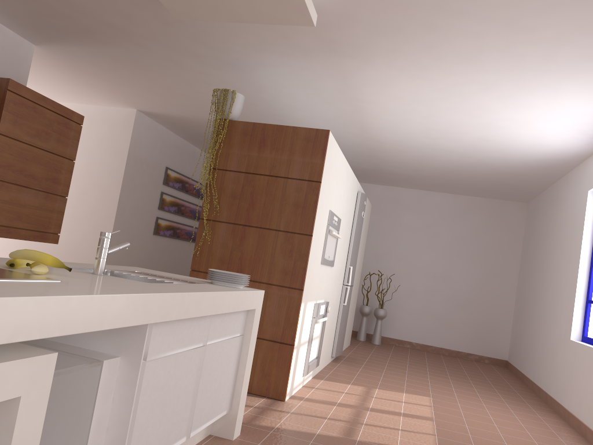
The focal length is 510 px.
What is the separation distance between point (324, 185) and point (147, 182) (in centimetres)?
350

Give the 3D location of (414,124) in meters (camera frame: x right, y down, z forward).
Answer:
(1.14, -0.95, 4.98)

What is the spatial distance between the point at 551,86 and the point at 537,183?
10.5 feet

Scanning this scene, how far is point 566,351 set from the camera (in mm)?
4894

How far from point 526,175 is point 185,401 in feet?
17.6

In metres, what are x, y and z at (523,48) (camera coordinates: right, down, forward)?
(1.39, -1.06, 3.13)

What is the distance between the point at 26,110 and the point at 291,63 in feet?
7.00

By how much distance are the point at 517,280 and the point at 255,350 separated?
544 cm

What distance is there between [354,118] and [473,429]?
2.97m

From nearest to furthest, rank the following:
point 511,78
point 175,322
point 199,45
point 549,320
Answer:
point 175,322
point 511,78
point 199,45
point 549,320

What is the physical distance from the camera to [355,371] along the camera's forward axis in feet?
17.3

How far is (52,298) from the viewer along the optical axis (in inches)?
47.5

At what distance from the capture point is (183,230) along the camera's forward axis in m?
7.84

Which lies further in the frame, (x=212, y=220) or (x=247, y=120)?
(x=247, y=120)

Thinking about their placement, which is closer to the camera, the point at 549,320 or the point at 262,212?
the point at 262,212

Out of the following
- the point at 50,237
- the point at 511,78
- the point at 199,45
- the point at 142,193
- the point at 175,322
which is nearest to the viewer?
the point at 175,322

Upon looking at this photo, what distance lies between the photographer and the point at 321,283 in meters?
4.40

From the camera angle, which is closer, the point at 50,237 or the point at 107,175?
the point at 50,237

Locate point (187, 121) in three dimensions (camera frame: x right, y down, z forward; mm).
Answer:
(-1348, -1247, 6374)

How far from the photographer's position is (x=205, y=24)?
3547 millimetres

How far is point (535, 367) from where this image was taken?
595 cm

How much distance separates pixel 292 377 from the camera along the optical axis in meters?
3.78

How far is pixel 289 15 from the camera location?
115 inches
